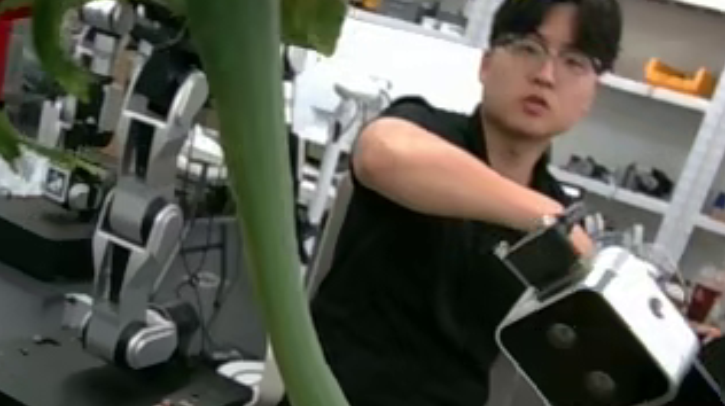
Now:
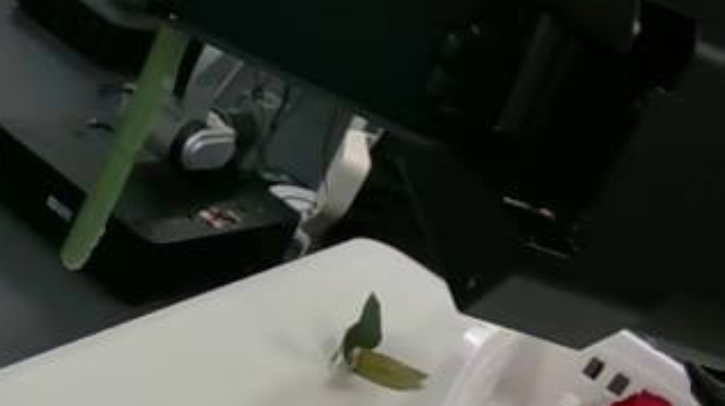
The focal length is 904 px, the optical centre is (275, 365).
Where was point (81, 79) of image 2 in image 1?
[24, 295]
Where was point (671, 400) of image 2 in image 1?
out of view
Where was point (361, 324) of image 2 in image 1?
out of view
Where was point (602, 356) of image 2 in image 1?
out of view
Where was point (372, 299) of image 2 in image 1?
out of view
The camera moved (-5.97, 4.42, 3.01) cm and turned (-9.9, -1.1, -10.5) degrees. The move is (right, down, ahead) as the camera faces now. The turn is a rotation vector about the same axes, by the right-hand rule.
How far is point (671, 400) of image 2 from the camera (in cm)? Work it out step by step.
Same point in image 1: out of view, so can't triangulate
Depth by eye ≈ 77.7 cm
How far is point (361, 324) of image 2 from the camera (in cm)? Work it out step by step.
Same point in image 1: out of view, so can't triangulate
Depth by eye ≈ 74.7 cm
